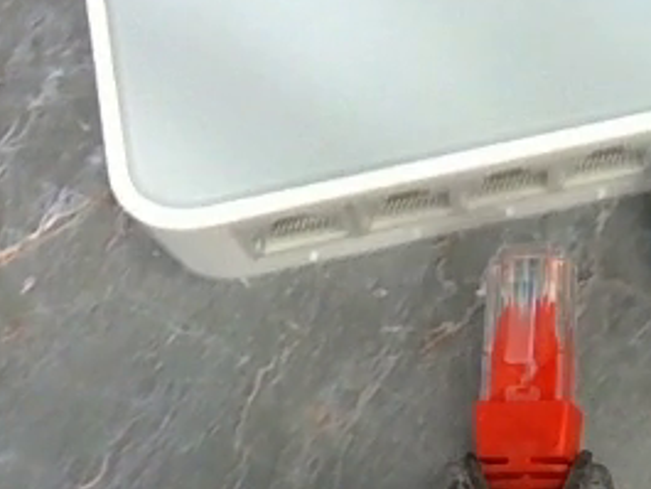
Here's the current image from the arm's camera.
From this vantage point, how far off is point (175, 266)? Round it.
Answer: 0.17 meters
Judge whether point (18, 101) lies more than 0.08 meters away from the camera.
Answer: yes
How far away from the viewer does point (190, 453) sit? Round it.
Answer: 0.16 meters
